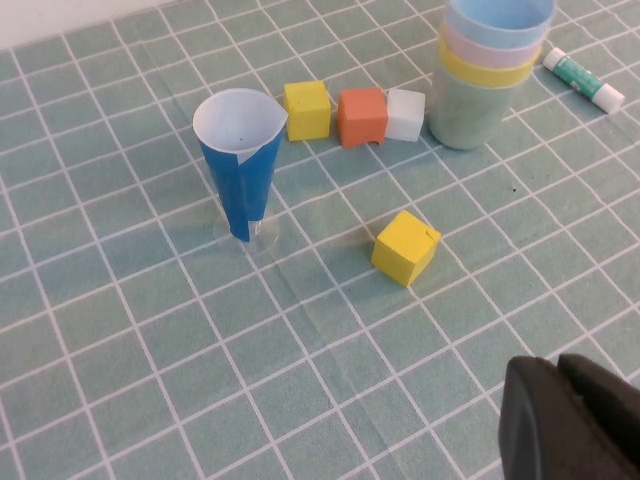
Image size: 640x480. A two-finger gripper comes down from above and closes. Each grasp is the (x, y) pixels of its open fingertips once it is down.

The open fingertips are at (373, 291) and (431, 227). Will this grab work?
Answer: Yes

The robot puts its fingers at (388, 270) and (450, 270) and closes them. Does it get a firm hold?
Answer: No

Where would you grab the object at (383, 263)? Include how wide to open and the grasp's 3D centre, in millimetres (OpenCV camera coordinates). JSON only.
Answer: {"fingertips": [[372, 236], [433, 279]], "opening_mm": 58, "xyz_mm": [63, 9, 471]}

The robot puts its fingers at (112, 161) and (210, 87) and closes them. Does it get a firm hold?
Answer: No

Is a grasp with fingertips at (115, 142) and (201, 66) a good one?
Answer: No

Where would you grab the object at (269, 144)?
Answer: [[181, 153], [304, 146]]

